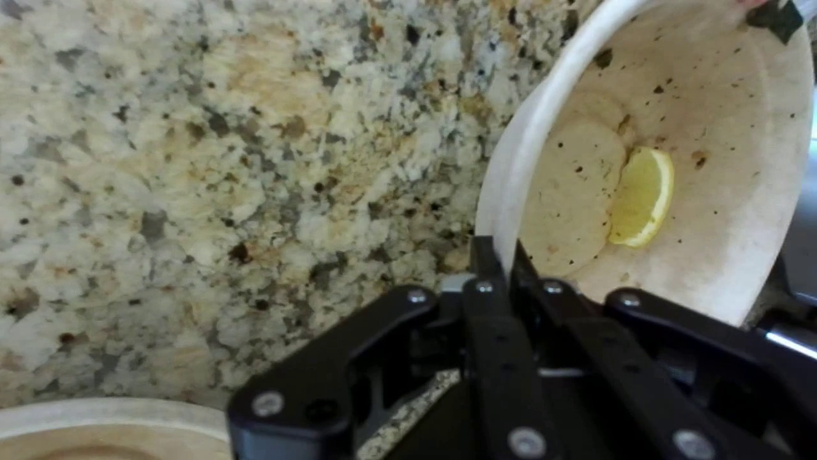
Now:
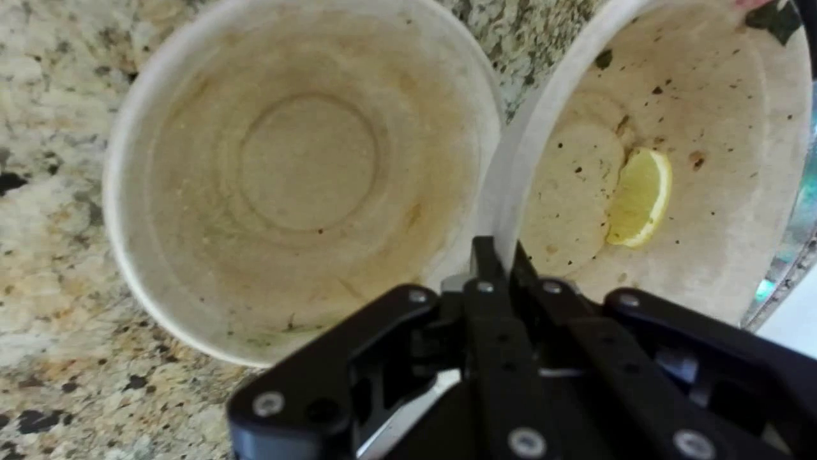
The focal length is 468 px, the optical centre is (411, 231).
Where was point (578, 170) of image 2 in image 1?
moved
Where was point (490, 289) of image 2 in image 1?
on the gripper
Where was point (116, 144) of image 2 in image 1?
out of view
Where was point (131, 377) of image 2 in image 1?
out of view
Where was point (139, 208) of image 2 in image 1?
out of view
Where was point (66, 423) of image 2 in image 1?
out of view
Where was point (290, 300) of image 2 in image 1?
out of view
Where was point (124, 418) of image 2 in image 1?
out of view
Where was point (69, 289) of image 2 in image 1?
out of view
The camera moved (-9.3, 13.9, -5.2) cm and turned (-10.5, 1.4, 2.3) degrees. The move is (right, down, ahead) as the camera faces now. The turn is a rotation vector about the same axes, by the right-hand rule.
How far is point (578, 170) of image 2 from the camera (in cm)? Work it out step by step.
Match in image 1: it moved, so can't triangulate
Depth by eye ≈ 23.9 cm
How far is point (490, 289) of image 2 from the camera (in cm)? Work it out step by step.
Match in image 1: it moves with the camera, so can't triangulate
Depth by eye ≈ 12.8 cm
